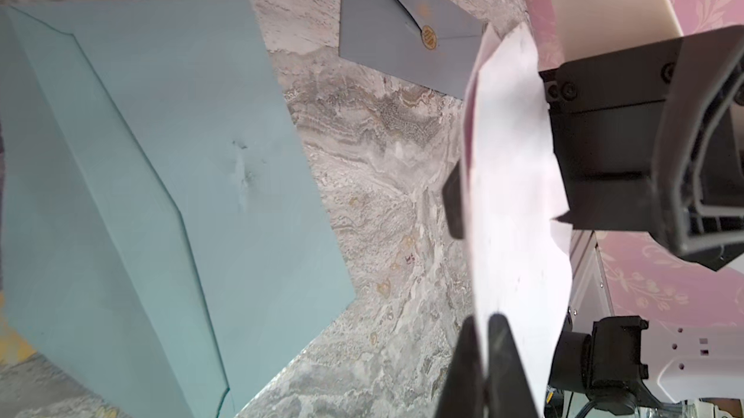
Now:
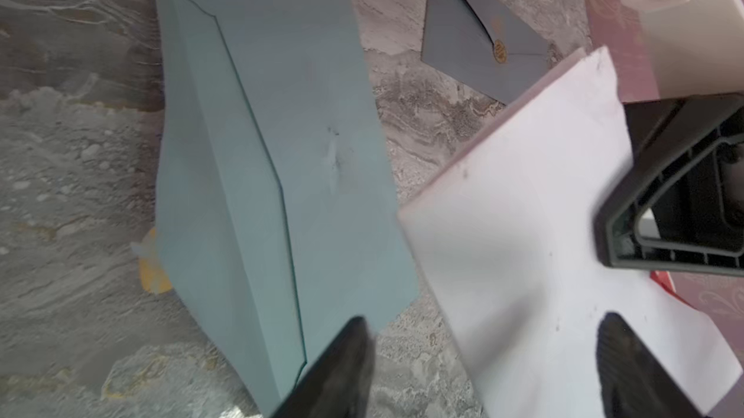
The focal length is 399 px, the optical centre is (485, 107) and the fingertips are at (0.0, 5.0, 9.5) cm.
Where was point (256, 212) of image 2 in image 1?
[149, 245]
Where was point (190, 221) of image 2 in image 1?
[57, 271]
